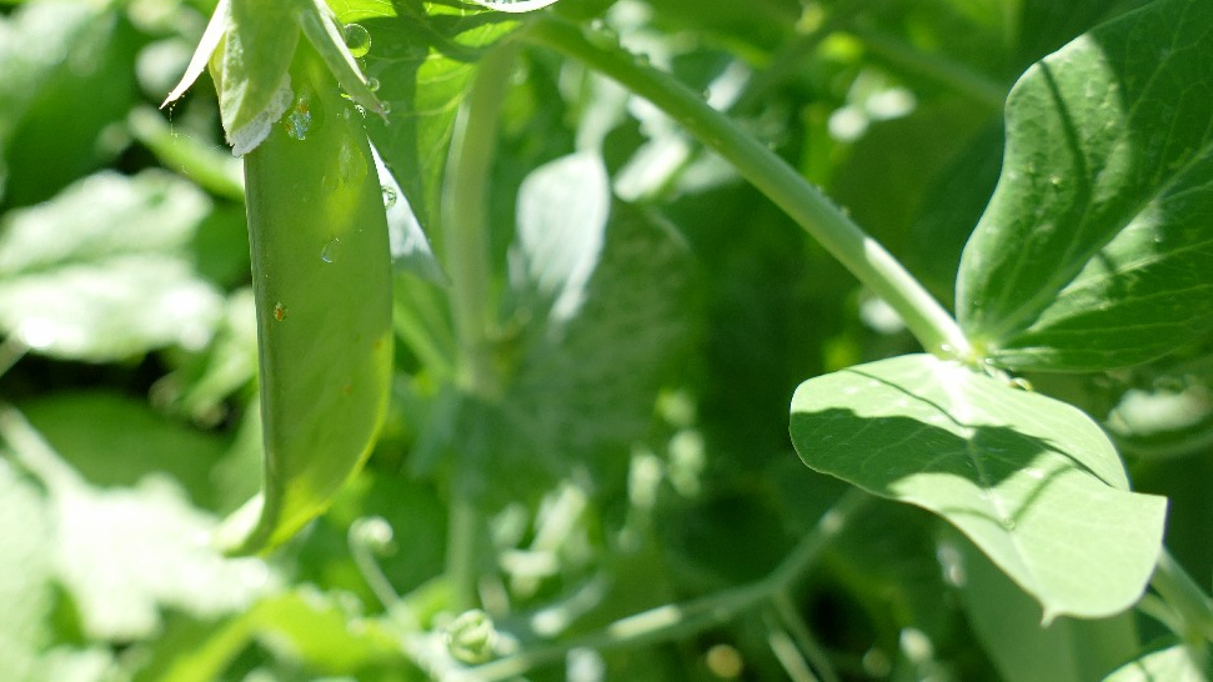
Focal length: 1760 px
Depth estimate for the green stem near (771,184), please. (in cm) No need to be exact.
19 cm.
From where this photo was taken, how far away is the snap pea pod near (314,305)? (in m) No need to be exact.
0.17 m.
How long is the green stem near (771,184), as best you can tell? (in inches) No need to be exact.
2 in.
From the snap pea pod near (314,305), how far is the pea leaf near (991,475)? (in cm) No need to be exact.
7 cm.
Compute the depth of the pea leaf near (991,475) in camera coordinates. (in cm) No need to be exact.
16 cm.
